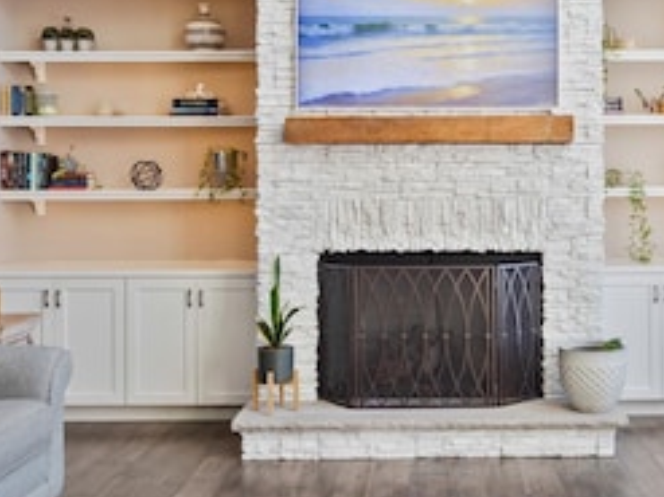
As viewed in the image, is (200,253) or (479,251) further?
(200,253)

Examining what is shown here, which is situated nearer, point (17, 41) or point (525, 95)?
point (525, 95)

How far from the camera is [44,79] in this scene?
605cm

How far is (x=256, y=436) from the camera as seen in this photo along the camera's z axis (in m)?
4.94

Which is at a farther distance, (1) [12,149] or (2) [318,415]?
(1) [12,149]

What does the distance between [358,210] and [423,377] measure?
35.7 inches

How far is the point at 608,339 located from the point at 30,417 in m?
2.85

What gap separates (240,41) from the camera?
6085 mm

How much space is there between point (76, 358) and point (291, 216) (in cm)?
142

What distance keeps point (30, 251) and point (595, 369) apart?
3.39 metres

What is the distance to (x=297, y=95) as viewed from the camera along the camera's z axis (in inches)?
206

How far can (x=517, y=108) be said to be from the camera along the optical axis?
511cm

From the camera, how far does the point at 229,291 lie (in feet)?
18.2

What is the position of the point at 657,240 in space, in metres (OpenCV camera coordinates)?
(1.95, -0.04, 5.89)

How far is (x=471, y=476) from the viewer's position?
457cm

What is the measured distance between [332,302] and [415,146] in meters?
0.90

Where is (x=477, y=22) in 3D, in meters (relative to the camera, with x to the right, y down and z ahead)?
(0.75, -1.16, 5.09)

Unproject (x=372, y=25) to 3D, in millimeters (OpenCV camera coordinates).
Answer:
(211, -1151, 5157)

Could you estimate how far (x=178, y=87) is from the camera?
612cm

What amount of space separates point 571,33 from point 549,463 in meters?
2.15

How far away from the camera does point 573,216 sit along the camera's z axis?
5129 millimetres
